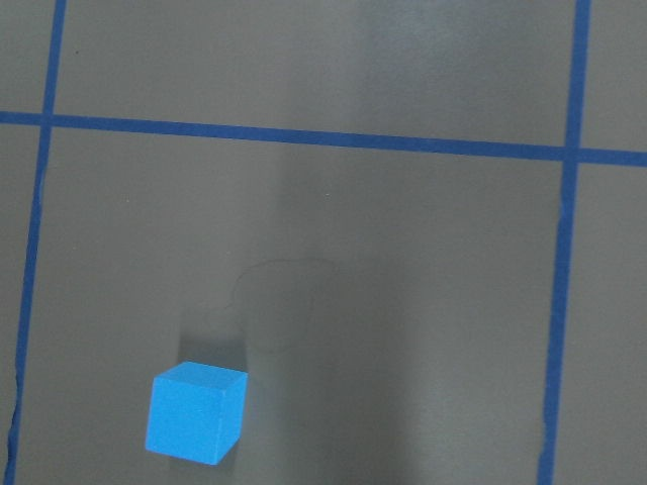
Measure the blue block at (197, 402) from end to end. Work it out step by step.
True size ≈ 6.5 cm
Endpoints: (187, 459), (204, 364)
Apparent size = √((204 − 187)² + (459 − 364)²) = 97 px
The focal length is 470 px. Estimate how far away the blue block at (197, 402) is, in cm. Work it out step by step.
Depth = focal length × true size ÷ apparent size = 470 × 6.5 ÷ 97 = 31.5 cm
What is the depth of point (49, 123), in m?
0.383
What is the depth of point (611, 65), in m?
0.320
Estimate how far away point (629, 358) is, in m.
0.315
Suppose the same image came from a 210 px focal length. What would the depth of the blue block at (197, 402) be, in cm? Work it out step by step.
Depth = focal length × true size ÷ apparent size = 210 × 6.5 ÷ 97 = 14.1 cm
